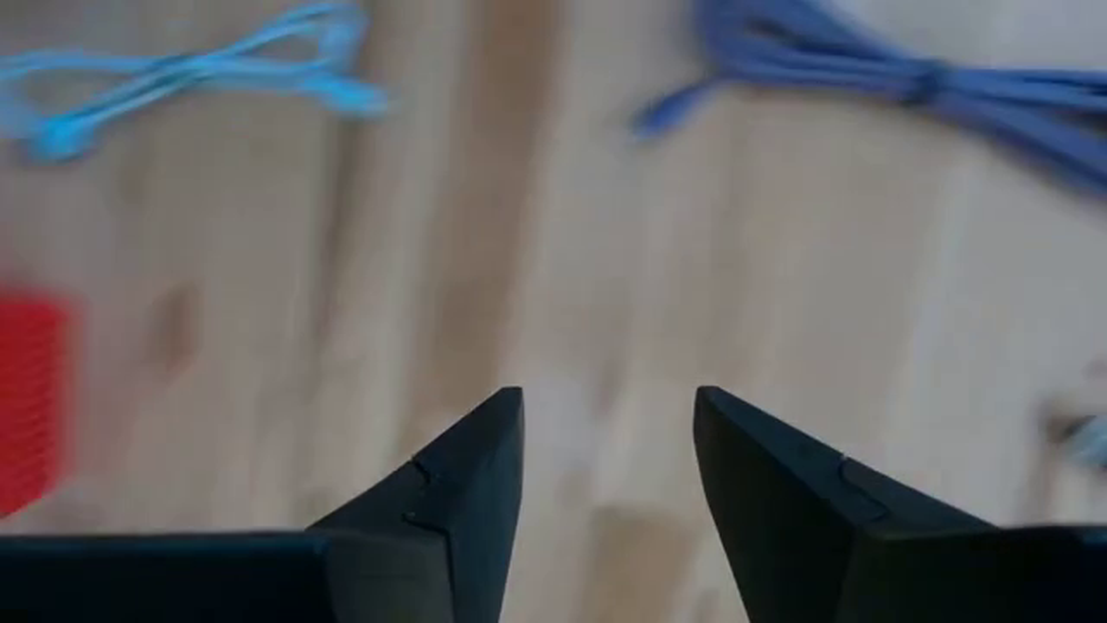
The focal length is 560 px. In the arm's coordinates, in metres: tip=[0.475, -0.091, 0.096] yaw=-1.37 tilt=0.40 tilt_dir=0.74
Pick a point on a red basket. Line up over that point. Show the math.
Red basket: at (31, 314)
Going straight down, the gripper lands at: (649, 360)
Error right in the picture ≈ -0.264 m
Error up in the picture ≈ 0.017 m
Picture right, in the arm's axes = (cos(yaw), sin(yaw)) = (cos(-1.37), sin(-1.37)) = (0.199, -0.980)
Picture up, in the arm's axes = (-sin(yaw), cos(yaw)) = (0.980, 0.199)
Move = error right * picture right + error up * picture up = -0.264 * (0.199, -0.980) + 0.017 * (0.980, 0.199) = (-0.036, 0.262) m
Goal = tip + move = (0.475, -0.091) + (-0.036, 0.262) = (0.439, 0.171) m
Distance to move = sqrt((-0.036)^2 + 0.262^2) = 0.264 m
Lined up before moving (within 0.02 m)? 0.264 >= 0.02, so no
